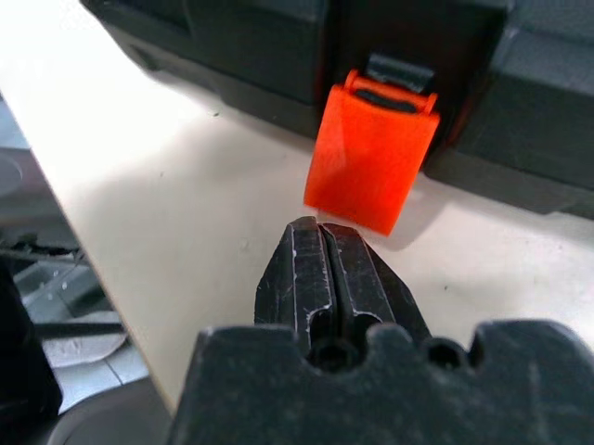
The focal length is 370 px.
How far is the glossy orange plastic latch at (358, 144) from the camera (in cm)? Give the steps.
Real span ≈ 2.8 cm
Edge pixels: (319, 130), (419, 167)
Span in the image = √((419 - 319)² + (167 - 130)²) = 107 px
Depth = focal length · real span / span in the image = 370 · 2.8 / 107 = 9.7 cm
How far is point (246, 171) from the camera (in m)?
0.134
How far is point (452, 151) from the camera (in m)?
0.094
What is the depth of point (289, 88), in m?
0.102
